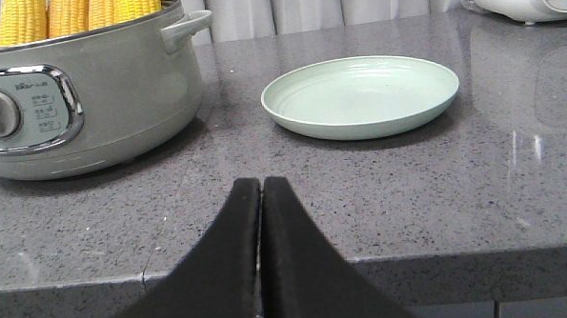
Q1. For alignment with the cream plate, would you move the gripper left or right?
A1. From what I can see, right.

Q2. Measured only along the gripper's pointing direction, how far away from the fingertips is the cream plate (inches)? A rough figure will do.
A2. Still 15 in.

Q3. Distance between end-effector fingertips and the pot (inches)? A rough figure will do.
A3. Distance is 12 in.

